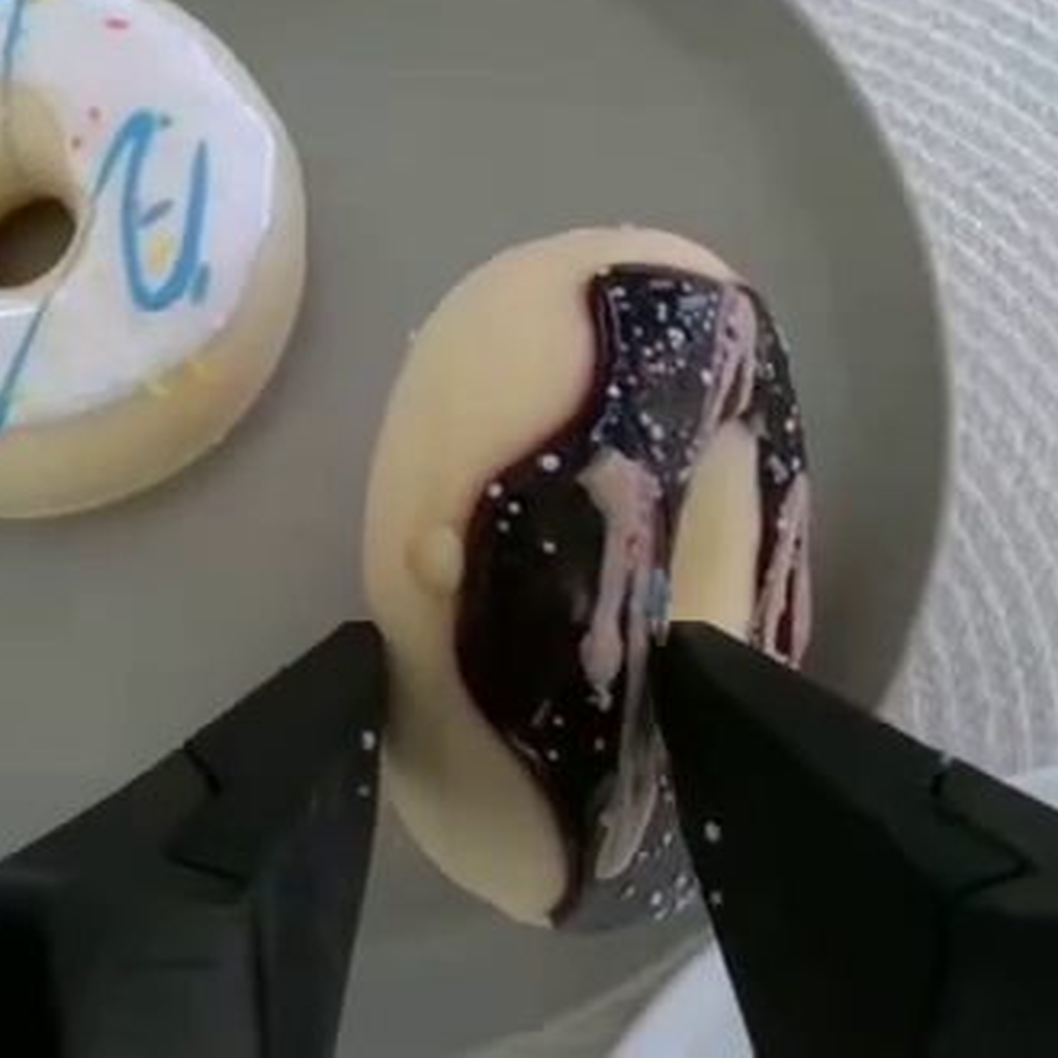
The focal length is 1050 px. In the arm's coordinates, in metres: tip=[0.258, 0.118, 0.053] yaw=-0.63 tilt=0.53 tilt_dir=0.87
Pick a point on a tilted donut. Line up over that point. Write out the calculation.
Tilted donut: at (599, 557)
Spot straight below the gripper: (494, 670)
Error right in the image ≈ 0.007 m
Error up in the image ≈ 0.010 m
Image right, in the arm's axes = (cos(yaw), sin(yaw)) = (cos(-0.63), sin(-0.63)) = (0.808, -0.589)
Image up, in the arm's axes = (-sin(yaw), cos(yaw)) = (0.589, 0.808)
Move = error right · image right + error up · image up = 0.007 · (0.808, -0.589) + 0.010 · (0.589, 0.808) = (0.012, 0.004) m
New position = tip + move = (0.258, 0.118) + (0.012, 0.004) = (0.270, 0.122) m
Length of the move = √(0.012² + 0.004²) = 0.013 m
Lined up before moving (within 0.02 m)? 0.013 < 0.02, so yes
